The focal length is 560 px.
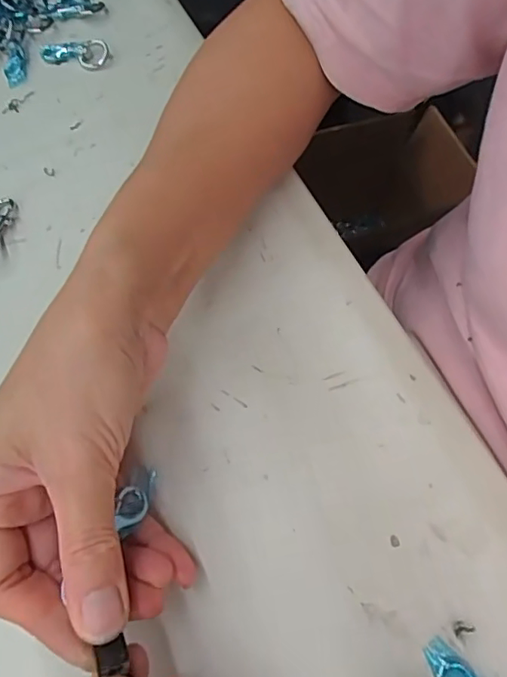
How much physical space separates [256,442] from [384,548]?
7.1 centimetres

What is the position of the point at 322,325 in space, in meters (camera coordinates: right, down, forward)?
(0.036, -0.008, 0.293)

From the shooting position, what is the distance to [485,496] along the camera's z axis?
0.256m

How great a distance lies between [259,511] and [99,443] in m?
0.087

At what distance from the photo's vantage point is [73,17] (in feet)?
1.332

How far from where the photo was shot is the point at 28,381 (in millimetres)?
210

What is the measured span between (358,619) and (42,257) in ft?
0.802

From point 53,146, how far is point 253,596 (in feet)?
0.949

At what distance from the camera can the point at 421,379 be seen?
27.6 centimetres

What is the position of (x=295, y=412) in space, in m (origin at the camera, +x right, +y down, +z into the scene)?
(0.020, 0.035, 0.276)

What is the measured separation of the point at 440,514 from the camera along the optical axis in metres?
0.254

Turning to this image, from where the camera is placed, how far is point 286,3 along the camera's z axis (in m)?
0.280

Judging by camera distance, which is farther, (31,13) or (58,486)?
(31,13)

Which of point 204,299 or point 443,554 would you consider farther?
point 204,299

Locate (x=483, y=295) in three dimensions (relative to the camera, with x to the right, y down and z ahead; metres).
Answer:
(0.114, -0.022, 0.277)

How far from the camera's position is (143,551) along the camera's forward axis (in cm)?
23.2

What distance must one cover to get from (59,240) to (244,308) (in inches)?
4.71

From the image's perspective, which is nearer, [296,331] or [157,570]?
[157,570]

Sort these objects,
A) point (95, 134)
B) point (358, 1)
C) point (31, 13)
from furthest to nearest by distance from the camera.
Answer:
point (31, 13) → point (95, 134) → point (358, 1)

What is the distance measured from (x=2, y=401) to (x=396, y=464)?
170 mm

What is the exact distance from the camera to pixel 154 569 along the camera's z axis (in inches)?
8.95

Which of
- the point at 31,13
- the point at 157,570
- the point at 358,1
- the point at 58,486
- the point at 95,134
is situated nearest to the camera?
the point at 58,486

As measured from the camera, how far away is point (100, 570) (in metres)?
0.205
